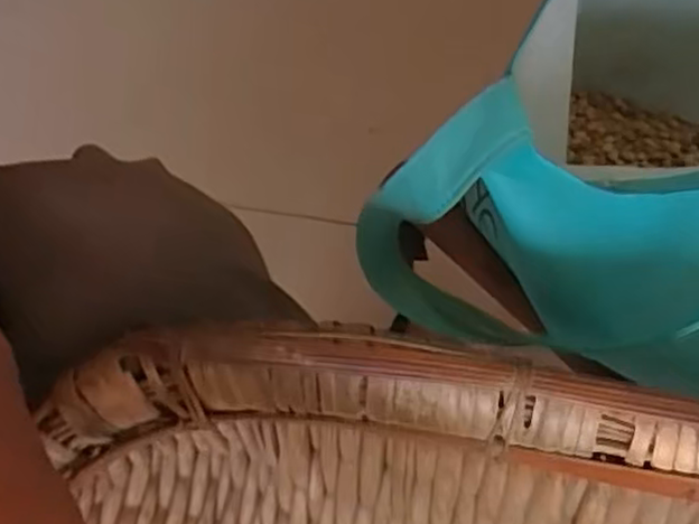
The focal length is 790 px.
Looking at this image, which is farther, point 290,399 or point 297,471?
point 297,471

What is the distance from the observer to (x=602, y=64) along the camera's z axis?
1.548ft

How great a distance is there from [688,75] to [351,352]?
1.101ft

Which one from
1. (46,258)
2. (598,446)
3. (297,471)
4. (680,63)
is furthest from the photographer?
(680,63)

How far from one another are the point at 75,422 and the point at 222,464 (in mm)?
89

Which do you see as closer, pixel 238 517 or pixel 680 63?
pixel 238 517

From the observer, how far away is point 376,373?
0.873 feet

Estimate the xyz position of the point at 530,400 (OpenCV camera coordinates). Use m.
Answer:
(0.061, 0.045, 0.261)

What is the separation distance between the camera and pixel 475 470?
0.983 ft

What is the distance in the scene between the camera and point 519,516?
0.997 feet

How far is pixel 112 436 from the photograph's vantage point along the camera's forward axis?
11.47 inches

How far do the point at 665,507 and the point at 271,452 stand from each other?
0.16 metres

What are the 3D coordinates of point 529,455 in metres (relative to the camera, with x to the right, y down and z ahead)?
(0.062, 0.065, 0.269)

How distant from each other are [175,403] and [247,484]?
9.2 centimetres

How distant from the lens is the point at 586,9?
1.382 ft

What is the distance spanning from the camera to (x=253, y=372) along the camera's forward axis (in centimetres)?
27.3

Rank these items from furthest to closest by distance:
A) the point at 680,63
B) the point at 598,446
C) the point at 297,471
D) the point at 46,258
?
the point at 680,63
the point at 297,471
the point at 46,258
the point at 598,446

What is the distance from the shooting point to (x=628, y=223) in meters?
0.29

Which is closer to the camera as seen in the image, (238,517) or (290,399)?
(290,399)

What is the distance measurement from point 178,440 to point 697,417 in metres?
0.21

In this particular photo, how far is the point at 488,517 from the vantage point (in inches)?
12.22

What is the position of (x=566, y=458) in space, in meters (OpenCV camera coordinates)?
(0.074, 0.066, 0.265)
